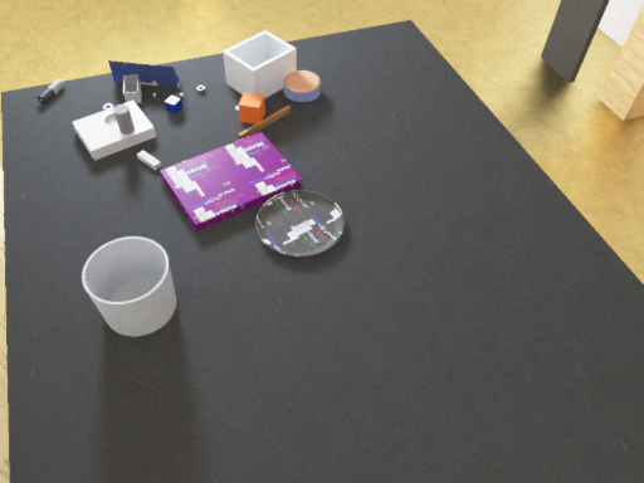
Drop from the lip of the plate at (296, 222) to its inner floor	0.9 centimetres
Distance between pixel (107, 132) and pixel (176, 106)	16.3 centimetres
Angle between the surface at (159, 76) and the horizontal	90 degrees
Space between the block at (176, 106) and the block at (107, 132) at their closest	5.6 centimetres
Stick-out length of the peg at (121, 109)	5.4 centimetres
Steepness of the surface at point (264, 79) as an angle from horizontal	90 degrees
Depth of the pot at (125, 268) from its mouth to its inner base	10.0 centimetres
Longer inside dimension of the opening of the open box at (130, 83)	6.4 centimetres
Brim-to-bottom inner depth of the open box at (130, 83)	2.9 centimetres
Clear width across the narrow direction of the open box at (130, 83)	2.9 centimetres
